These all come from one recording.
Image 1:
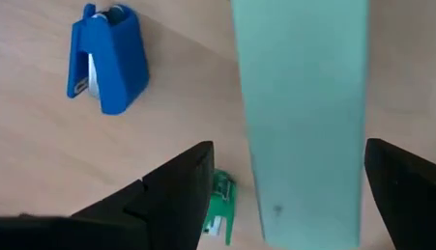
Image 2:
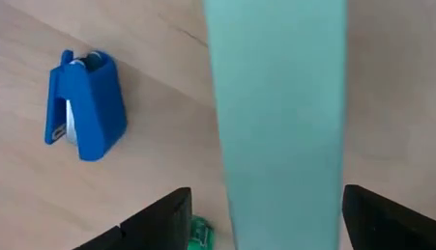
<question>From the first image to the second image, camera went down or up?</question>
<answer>up</answer>
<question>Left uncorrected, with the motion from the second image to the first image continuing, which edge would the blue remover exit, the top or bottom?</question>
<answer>top</answer>
